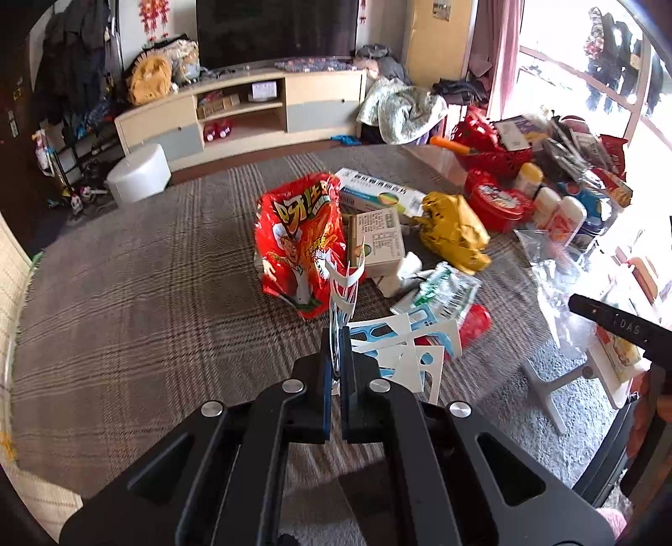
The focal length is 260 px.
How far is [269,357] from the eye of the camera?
244 mm

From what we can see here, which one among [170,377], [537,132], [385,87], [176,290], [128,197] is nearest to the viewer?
[170,377]

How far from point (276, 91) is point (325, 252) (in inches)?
53.43

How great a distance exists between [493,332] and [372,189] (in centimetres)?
27.8

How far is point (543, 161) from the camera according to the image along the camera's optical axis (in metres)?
0.439

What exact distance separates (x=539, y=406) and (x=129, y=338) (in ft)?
1.644

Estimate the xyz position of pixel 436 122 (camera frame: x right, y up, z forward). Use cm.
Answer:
(63.0, 93.7, 136.0)

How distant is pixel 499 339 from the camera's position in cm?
26.0

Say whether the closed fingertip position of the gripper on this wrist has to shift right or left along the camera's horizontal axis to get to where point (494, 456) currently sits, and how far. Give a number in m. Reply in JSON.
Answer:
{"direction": "right", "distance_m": 0.044}

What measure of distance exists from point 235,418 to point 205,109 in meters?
1.559

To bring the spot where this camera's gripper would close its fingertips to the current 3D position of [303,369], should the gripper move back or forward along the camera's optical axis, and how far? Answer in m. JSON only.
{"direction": "back", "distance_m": 0.037}

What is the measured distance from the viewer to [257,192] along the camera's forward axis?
16.47 inches

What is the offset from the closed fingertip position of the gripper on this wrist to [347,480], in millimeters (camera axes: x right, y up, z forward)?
(9, -150, 41)

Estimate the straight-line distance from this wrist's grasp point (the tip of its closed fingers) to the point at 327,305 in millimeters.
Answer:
132

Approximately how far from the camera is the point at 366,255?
0.293m

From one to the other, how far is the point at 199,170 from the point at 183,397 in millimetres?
1404

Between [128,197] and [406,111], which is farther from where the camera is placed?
[406,111]

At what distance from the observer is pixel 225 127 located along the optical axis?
1.295 m

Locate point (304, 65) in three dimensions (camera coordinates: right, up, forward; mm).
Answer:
(-193, 1214, 1170)

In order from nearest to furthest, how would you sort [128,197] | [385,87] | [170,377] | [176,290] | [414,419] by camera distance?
1. [414,419]
2. [170,377]
3. [176,290]
4. [128,197]
5. [385,87]

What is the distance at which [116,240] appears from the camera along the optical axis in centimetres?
33.9

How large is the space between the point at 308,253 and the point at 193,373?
7.15 inches

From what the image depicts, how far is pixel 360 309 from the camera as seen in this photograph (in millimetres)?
285

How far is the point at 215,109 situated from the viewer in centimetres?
114.6

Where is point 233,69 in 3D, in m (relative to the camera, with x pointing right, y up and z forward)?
(-0.675, 1.306, 1.208)

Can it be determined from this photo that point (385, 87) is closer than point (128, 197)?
No
